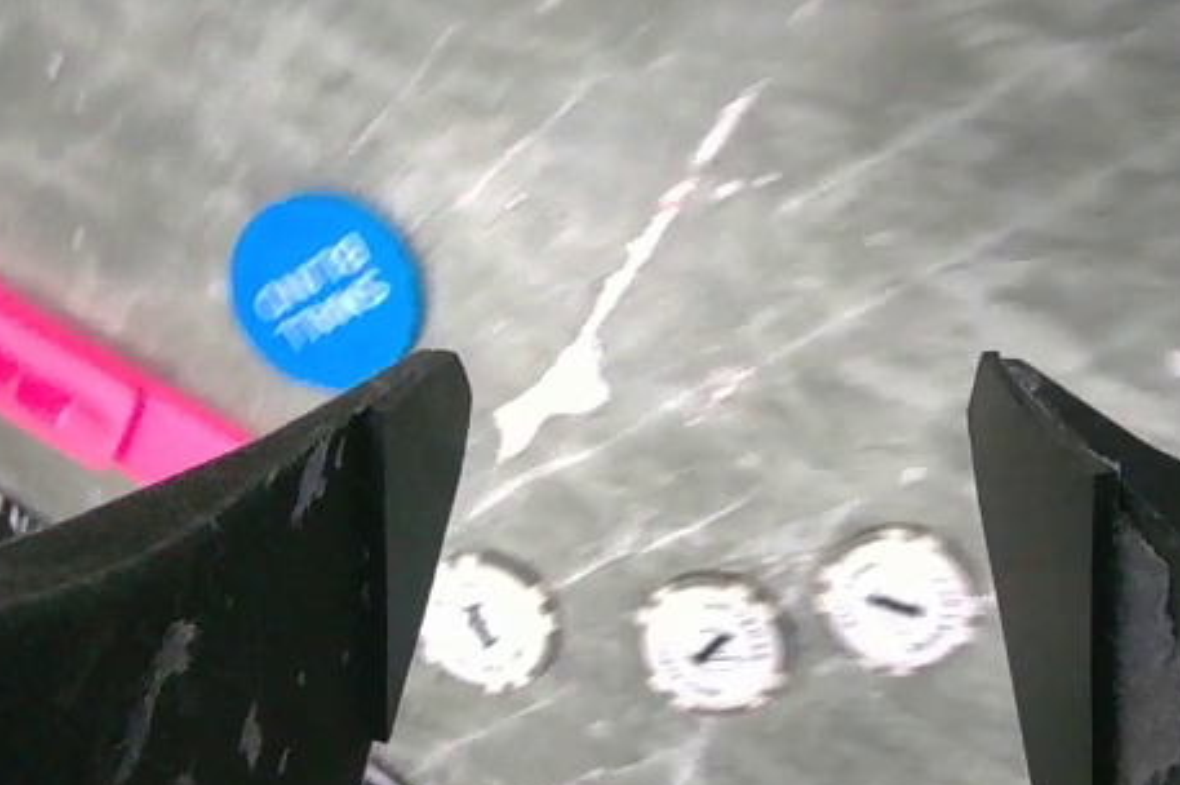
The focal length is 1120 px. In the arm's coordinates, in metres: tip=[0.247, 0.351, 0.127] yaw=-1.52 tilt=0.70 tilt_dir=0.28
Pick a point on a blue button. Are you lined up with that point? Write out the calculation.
Blue button: pixel (326, 280)
Going straight down, the gripper lands at: (831, 226)
Error right in the image ≈ -0.125 m
Error up in the image ≈ -0.017 m
Image right, in the arm's axes = (cos(yaw), sin(yaw)) = (cos(-1.52), sin(-1.52)) = (0.051, -0.999)
Image up, in the arm's axes = (-sin(yaw), cos(yaw)) = (0.999, 0.051)
Move = error right × image right + error up × image up = -0.125 × (0.051, -0.999) + (-0.017) × (0.999, 0.051) = (-0.023, 0.124) m
New position = tip + move = (0.247, 0.351) + (-0.023, 0.124) = (0.224, 0.475) m
Length of the move = √((-0.023)² + 0.124²) = 0.126 m
Lined up (within 0.02 m)? 0.126 ≥ 0.02, so no
